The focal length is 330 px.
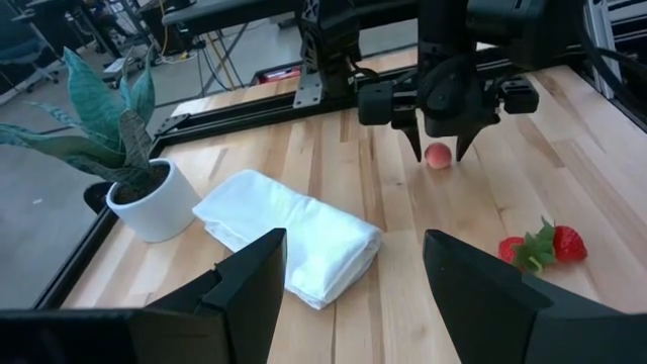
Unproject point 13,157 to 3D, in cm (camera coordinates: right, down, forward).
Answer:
(-294.4, -26.1, 305.2)

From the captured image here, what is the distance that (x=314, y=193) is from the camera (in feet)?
1.45

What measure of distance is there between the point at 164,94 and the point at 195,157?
3.11 meters

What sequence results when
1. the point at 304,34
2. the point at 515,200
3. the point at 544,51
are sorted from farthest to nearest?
the point at 304,34, the point at 515,200, the point at 544,51

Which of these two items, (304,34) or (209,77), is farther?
(209,77)

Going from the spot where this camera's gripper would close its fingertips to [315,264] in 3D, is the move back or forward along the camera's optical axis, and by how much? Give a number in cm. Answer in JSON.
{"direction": "forward", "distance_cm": 21.3}

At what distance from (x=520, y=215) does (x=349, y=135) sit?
10.43 inches

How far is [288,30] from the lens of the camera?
11.539ft

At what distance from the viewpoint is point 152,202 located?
0.41 meters

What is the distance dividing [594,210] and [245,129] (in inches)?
20.63

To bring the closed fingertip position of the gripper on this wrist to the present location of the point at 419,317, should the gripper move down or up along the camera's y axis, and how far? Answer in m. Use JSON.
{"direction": "down", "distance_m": 0.100}

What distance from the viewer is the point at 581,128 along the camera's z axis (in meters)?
0.40

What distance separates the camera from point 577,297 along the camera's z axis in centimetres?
6.2

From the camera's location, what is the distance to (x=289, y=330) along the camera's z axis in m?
0.31

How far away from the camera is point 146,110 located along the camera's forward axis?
1.288 ft

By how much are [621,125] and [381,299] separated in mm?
358

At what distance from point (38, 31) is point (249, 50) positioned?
8.881ft

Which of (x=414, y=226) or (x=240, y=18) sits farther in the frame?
(x=240, y=18)

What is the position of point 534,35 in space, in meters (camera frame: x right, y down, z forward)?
(0.150, -0.108, 0.234)

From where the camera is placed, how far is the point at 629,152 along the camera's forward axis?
35.9cm

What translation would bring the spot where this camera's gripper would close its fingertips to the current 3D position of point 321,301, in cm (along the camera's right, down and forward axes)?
(-1.4, 8.6, 18.6)

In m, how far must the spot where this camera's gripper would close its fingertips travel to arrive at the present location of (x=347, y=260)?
0.21

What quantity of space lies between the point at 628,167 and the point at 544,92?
0.17 m

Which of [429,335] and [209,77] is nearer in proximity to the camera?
[429,335]

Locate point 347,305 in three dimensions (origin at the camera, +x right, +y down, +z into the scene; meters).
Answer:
(0.020, 0.117, 0.316)

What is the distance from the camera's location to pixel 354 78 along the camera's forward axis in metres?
0.57

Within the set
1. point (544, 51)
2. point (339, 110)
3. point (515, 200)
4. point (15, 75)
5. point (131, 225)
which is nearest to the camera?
point (544, 51)
